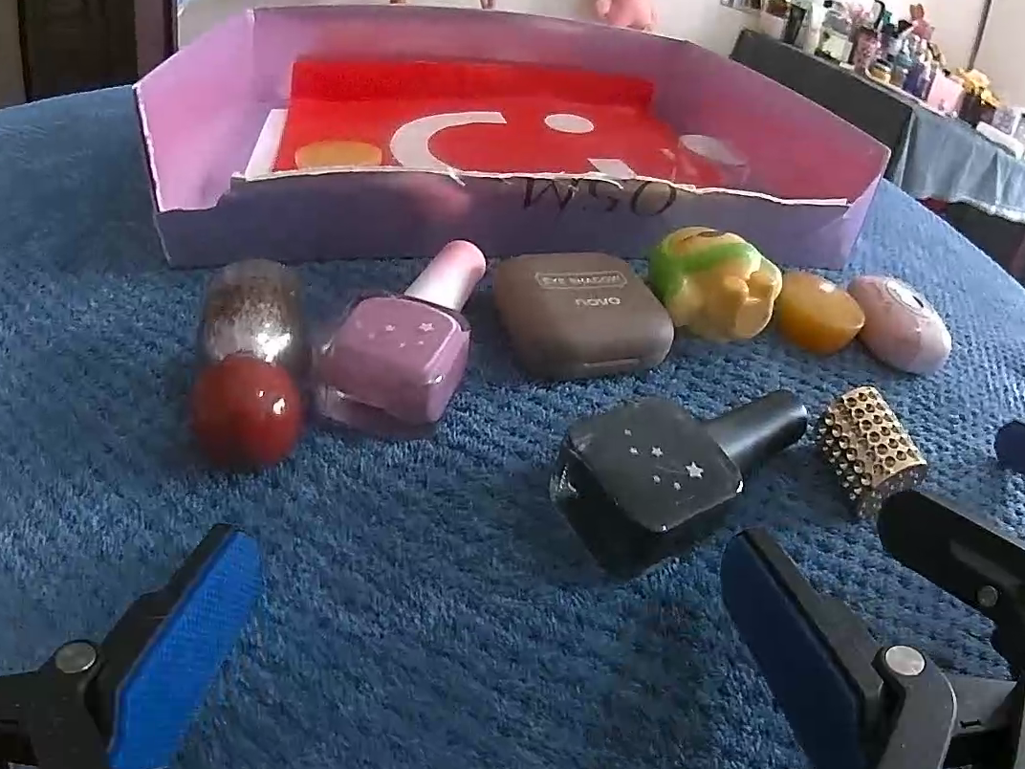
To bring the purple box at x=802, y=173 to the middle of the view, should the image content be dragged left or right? left
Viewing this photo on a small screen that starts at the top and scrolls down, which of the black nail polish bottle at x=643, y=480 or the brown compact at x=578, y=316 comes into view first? the brown compact
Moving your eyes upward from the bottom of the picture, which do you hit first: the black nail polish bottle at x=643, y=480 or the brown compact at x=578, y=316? the black nail polish bottle
